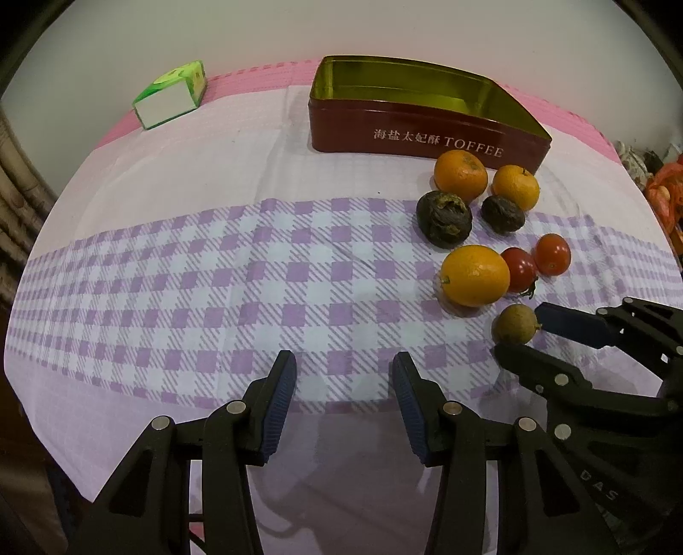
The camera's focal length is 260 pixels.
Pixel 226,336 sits 137 mm from the camera.
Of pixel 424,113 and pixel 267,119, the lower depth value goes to pixel 424,113.
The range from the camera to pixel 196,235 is 168 mm.
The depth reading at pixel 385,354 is 134 mm.
